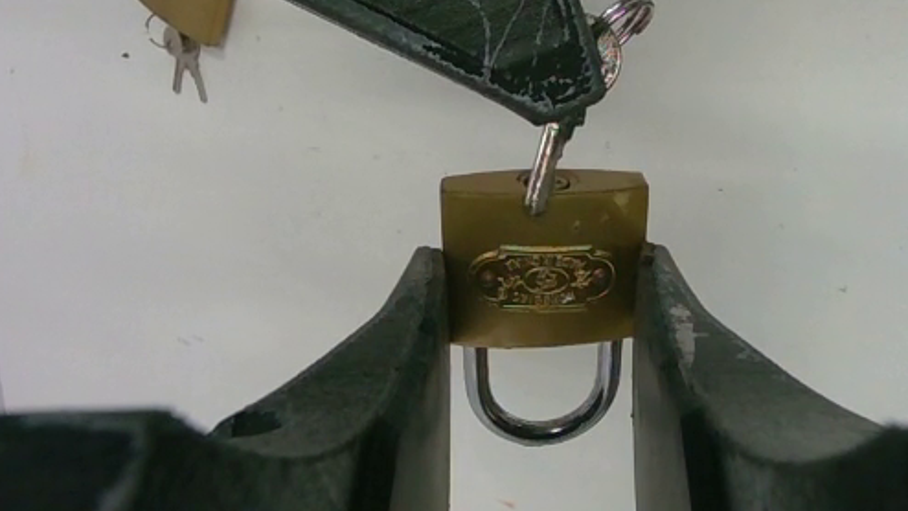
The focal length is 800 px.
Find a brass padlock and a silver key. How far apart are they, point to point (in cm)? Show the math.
Brass padlock: at (539, 269), depth ≈ 12.6 cm
Silver key: at (182, 48), depth ≈ 48.6 cm
Gap in the image plane ≈ 24.3 cm
Depth gap = 48.6 − 12.6 = 36.0 cm
Straight-line distance = √(gap in the image plane² + depth gap²) = √(24.3² + 36.0²) = 43.4 cm
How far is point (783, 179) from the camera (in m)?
0.344
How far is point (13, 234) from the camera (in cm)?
61.8
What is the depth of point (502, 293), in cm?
12.2
